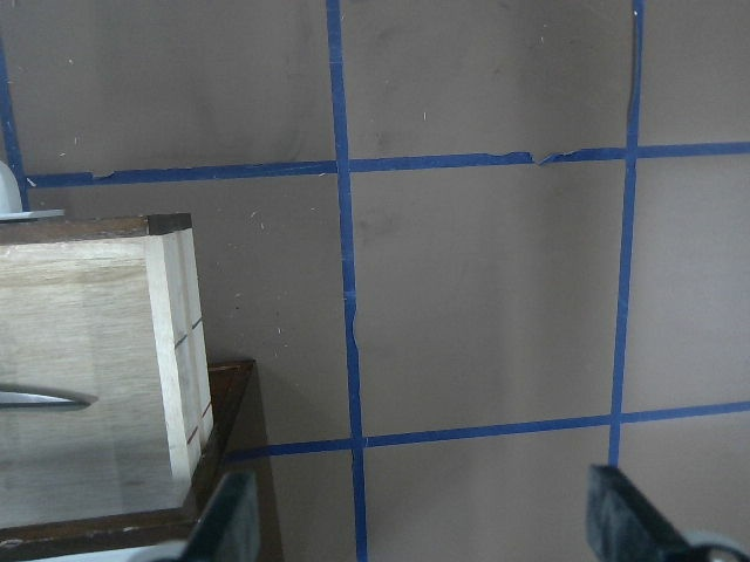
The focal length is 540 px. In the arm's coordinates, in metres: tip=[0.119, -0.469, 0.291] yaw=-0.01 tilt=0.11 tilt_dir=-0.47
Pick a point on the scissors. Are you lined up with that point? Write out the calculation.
Scissors: pixel (19, 397)
Going straight down, the gripper lands at: (358, 298)
Error right in the picture ≈ -0.207 m
Error up in the picture ≈ -0.029 m
Picture right, in the arm's axes = (cos(yaw), sin(yaw)) = (cos(-0.01), sin(-0.01)) = (1.000, -0.010)
Picture up, in the arm's axes = (-sin(yaw), cos(yaw)) = (0.010, 1.000)
Move = error right · picture right + error up · picture up = -0.207 · (1.000, -0.010) + (-0.029) · (0.010, 1.000) = (-0.207, -0.027) m
Goal = tip + move = (0.119, -0.469) + (-0.207, -0.027) = (-0.088, -0.496) m
Distance to move = √((-0.207)² + (-0.027)²) = 0.209 m
Lined up (within 0.02 m)? 0.209 ≥ 0.02, so no
